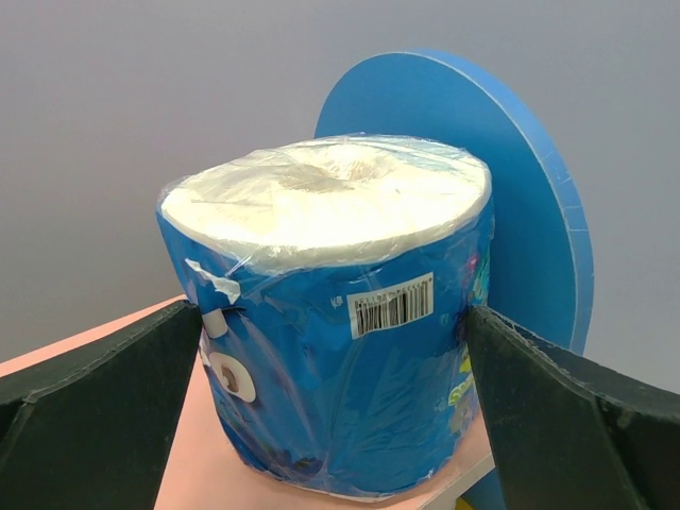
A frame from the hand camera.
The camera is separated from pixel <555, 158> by 0.166 m.
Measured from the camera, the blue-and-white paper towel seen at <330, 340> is 0.123 m away.
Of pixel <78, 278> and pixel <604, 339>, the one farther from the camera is pixel <604, 339>.
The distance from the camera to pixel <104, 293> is 0.366 m.
